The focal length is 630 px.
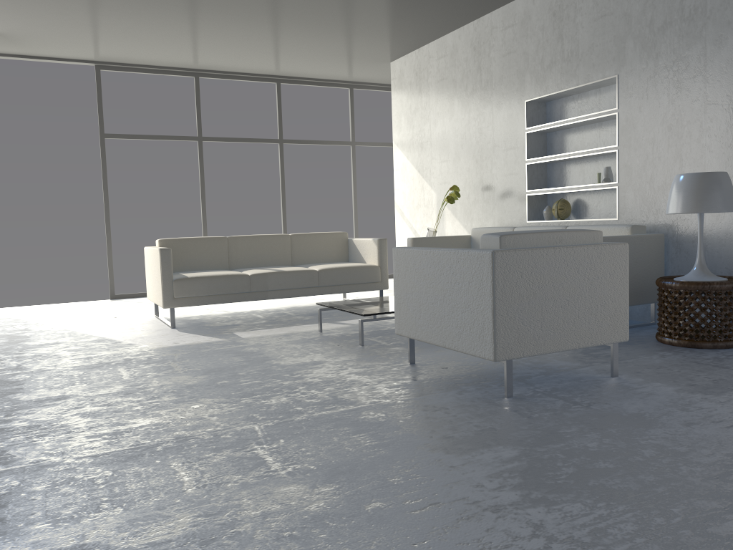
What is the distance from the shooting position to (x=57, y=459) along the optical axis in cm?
201

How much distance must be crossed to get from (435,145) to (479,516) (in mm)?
5207

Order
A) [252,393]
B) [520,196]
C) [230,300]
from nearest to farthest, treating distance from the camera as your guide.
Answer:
[252,393] < [230,300] < [520,196]

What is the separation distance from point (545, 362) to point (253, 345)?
173 cm

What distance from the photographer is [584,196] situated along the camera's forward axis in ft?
16.2

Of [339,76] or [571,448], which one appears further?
[339,76]

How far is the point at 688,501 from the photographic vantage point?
1569 millimetres

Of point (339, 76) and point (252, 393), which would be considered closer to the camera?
point (252, 393)

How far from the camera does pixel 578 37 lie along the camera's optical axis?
461 centimetres

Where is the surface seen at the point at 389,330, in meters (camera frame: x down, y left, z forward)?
(0.37, -0.15, 4.25)

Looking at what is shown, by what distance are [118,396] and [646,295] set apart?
313cm

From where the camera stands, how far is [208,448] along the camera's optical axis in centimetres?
207

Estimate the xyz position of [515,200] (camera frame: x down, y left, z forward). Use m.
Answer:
(-0.63, -1.25, 5.35)

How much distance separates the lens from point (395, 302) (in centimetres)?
316

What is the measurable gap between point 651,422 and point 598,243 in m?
0.84

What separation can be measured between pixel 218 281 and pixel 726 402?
3458mm

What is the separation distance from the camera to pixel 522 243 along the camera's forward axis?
2.59 meters

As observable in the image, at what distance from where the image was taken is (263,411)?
8.09 feet

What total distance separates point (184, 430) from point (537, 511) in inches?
50.8

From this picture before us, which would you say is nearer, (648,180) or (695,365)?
(695,365)

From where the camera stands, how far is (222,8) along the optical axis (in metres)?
5.16

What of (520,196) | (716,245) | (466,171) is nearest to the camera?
(716,245)

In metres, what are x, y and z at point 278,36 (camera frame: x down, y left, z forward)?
(-2.24, 0.82, 5.97)
